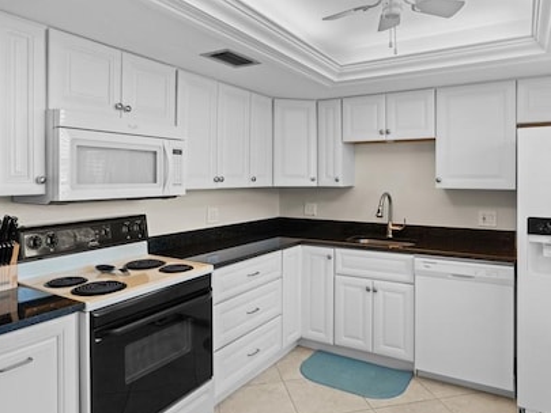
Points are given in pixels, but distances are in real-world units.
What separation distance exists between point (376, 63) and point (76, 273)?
2.20 meters

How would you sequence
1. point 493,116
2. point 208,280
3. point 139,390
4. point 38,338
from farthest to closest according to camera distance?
point 493,116
point 208,280
point 139,390
point 38,338

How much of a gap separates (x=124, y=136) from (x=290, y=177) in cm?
163

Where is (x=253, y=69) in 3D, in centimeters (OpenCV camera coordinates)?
(-13, -87, 264)

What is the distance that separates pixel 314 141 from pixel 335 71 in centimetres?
80

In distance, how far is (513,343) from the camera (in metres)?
2.57

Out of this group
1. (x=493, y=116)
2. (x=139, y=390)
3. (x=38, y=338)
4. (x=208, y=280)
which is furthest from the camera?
(x=493, y=116)

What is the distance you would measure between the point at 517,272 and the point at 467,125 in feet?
3.54

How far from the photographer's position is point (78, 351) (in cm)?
179

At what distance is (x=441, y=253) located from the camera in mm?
2759

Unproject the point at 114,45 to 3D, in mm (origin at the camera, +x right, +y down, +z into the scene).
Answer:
(-824, -833, 2169)

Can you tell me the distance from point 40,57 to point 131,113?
0.52 metres

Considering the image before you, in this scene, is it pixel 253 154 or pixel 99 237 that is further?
pixel 253 154

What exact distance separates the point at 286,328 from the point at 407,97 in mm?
1951

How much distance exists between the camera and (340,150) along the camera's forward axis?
11.5ft

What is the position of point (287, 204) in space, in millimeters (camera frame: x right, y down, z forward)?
(123, -27, 4087)

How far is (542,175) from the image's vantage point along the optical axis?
227 cm

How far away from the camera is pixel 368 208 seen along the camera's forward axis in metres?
3.67

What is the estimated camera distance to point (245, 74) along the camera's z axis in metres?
2.73

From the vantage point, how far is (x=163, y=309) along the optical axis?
2085 mm

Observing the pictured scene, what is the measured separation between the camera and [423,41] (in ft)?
8.76

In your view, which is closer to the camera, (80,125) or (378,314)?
(80,125)
